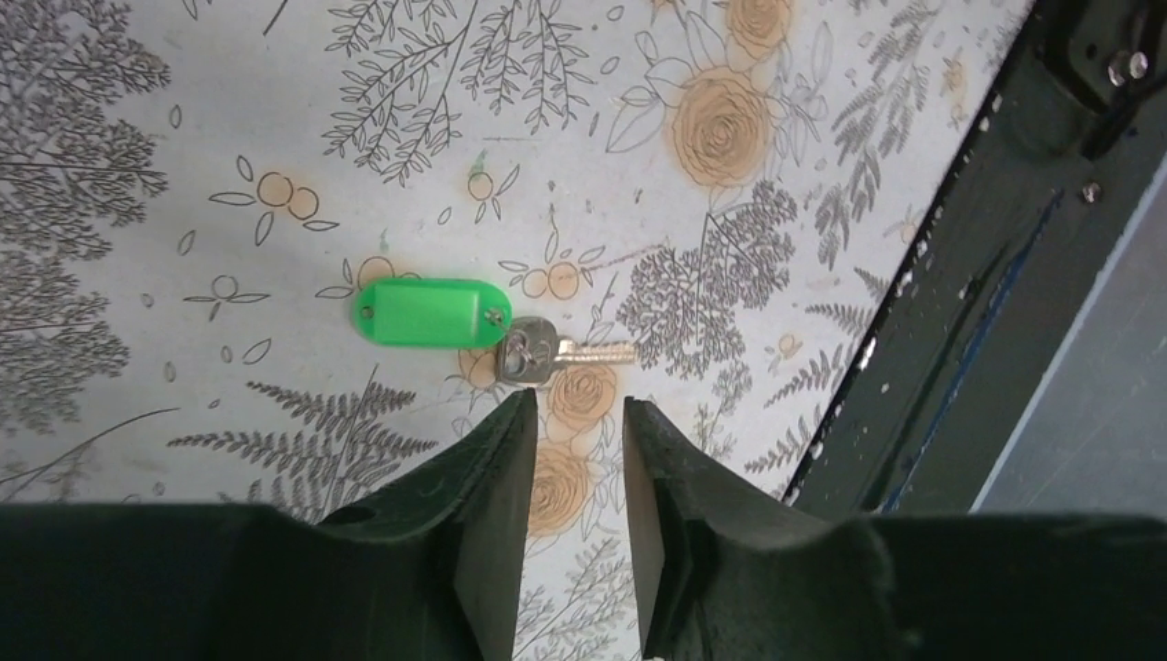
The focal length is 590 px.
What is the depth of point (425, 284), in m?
0.185
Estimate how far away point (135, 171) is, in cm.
15.5
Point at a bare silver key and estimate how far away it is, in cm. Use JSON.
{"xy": [537, 350], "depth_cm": 20.6}
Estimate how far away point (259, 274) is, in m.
0.171
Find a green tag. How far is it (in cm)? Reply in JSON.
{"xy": [414, 313], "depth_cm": 18.5}
